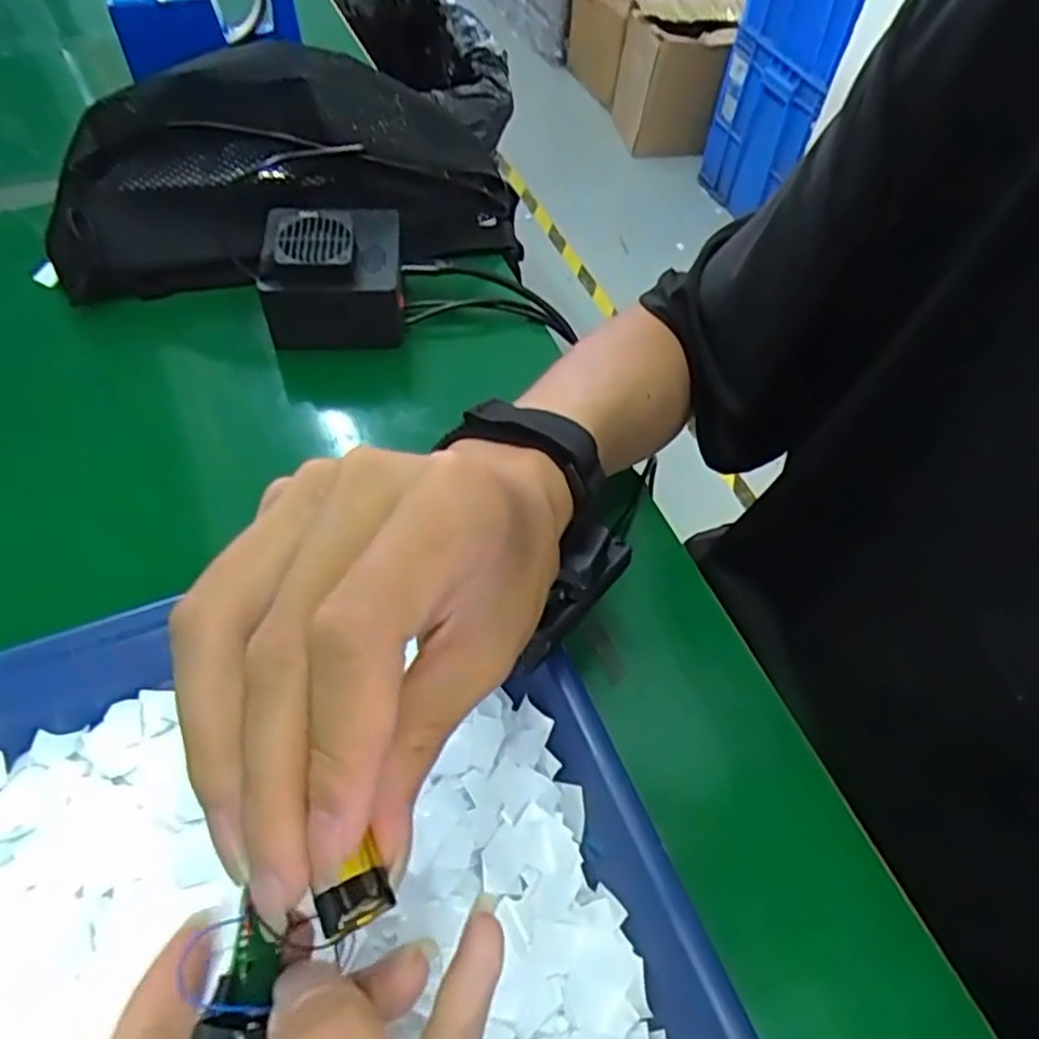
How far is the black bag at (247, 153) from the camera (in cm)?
47.1
